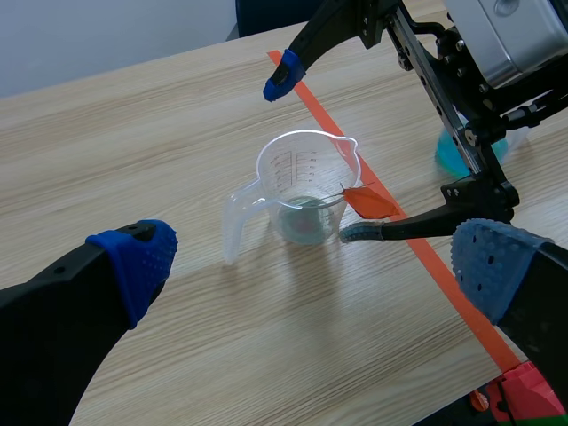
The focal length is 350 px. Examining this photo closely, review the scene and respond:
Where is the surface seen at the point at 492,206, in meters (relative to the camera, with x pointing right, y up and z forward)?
(0.106, 0.007, 0.178)

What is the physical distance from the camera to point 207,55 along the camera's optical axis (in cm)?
56.6

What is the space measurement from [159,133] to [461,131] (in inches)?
15.41

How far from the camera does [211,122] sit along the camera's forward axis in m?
0.48

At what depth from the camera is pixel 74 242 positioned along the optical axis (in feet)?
1.24

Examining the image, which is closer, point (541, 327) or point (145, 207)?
point (541, 327)

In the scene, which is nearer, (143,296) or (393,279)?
(143,296)

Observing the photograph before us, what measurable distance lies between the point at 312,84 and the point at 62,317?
0.51m

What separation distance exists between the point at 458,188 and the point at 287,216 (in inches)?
6.28

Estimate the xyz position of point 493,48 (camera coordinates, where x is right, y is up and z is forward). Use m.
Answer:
(0.090, 0.075, 0.151)

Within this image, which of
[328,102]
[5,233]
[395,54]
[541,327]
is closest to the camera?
[541,327]

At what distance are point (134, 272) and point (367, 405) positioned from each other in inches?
10.33

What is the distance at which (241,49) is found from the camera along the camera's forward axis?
0.57 meters

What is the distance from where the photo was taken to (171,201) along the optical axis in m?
0.41

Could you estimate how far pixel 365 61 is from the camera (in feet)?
1.80

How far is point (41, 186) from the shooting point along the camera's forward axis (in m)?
0.42

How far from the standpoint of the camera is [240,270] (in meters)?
0.36

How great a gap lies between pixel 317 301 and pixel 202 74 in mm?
399

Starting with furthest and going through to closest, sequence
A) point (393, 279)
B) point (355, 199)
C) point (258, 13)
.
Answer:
point (258, 13) → point (393, 279) → point (355, 199)

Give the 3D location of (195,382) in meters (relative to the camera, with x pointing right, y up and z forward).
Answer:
(-0.079, -0.141, 0.300)

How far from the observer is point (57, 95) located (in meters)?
0.52

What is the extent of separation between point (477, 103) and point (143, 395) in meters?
0.33

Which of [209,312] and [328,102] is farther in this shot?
[328,102]
